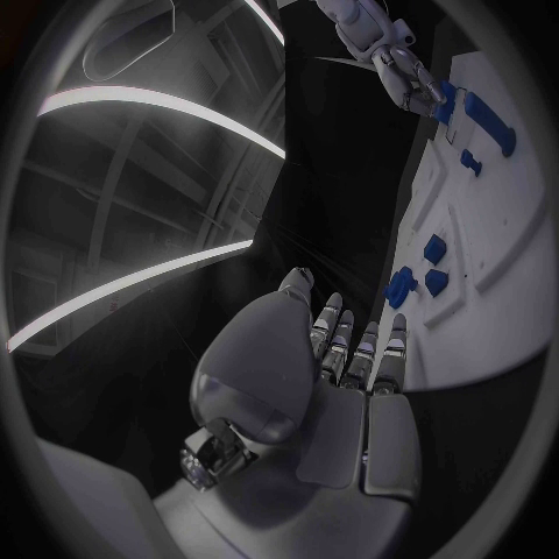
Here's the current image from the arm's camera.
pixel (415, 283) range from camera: 11 centimetres
